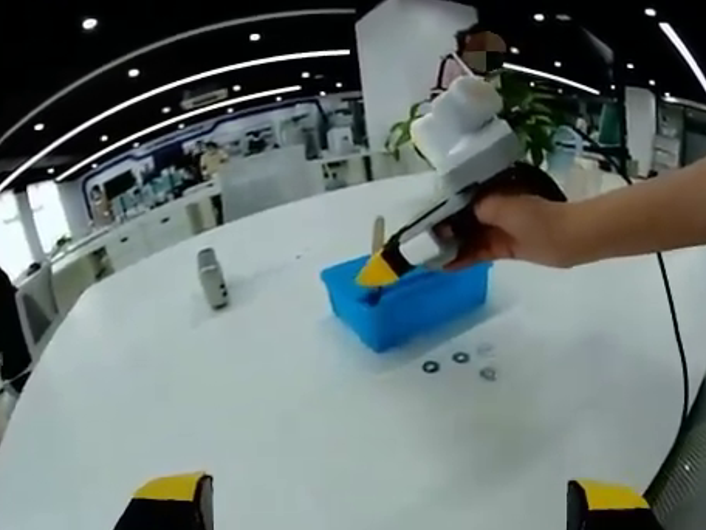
farther from camera (the spot at pixel (417, 368) vs the spot at pixel (253, 132)): the spot at pixel (253, 132)
estimated 3D distance, the spot at pixel (468, 110) to the spot at pixel (253, 132): 5.193 meters
estimated 3D distance, the spot at pixel (389, 48) to the spot at pixel (559, 389): 3.611 meters
additional distance the spot at pixel (208, 177) beyond the spot at pixel (524, 380): 4.324 meters
the spot at pixel (559, 389) distance from lens: 0.220 meters
